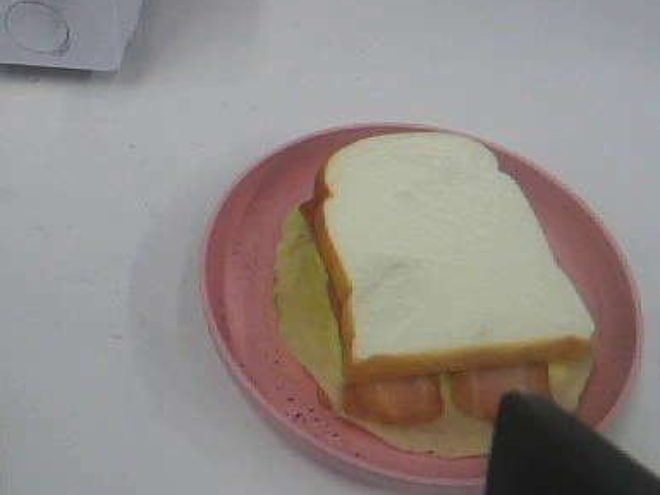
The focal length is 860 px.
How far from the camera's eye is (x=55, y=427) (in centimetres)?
38.1

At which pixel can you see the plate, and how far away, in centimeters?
(243, 305), 42.3 centimeters

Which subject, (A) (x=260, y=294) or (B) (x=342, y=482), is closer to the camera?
(B) (x=342, y=482)

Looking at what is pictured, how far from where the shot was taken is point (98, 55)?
0.50 meters

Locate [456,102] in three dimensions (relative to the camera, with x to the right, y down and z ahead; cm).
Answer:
(7.8, -9.1, 54.7)

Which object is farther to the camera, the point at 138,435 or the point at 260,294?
the point at 260,294

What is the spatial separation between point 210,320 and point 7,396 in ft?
0.33

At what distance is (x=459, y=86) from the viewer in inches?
21.93

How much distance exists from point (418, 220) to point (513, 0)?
0.28m

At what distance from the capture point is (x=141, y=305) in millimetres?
426

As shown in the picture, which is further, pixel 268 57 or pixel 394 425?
pixel 268 57

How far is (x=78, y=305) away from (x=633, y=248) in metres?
0.30

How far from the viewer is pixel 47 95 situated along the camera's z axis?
0.51 m

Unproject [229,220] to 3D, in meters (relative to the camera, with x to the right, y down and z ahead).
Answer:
(-0.052, -0.014, 0.439)

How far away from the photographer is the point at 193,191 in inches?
18.80

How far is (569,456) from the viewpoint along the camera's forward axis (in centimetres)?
10.2

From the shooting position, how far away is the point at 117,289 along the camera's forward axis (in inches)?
16.95

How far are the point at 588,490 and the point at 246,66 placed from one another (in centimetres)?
48.2
